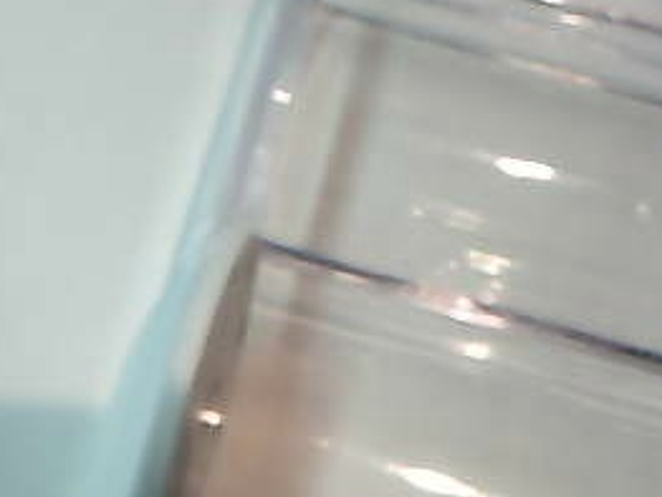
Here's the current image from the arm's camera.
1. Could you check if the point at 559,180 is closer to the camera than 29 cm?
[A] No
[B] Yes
B
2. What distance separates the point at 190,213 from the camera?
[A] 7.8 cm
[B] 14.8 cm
B
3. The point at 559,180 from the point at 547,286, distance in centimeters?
1.5 cm.
